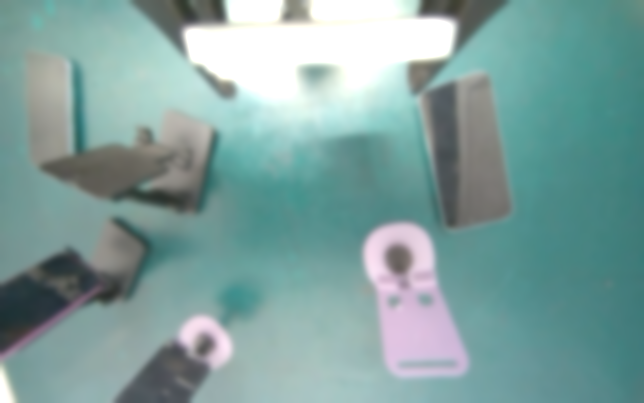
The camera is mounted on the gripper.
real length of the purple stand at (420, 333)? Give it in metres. ~0.147 m
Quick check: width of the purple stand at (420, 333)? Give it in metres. ~0.061 m
